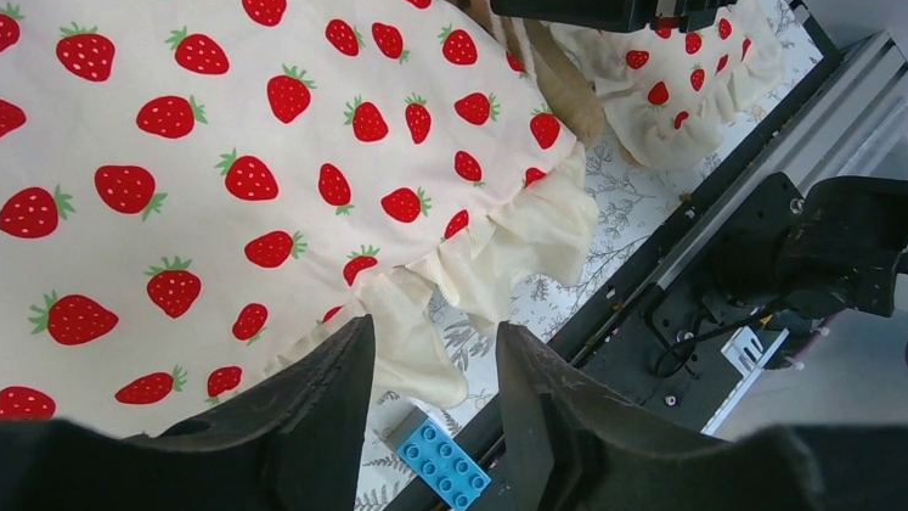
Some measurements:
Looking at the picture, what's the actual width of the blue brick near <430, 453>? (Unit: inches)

Roughly 1.2 inches.

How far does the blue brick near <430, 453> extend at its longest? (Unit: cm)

Around 6.4 centimetres long.

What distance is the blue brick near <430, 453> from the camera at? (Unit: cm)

The camera is 34.7 centimetres from the blue brick near <430, 453>.

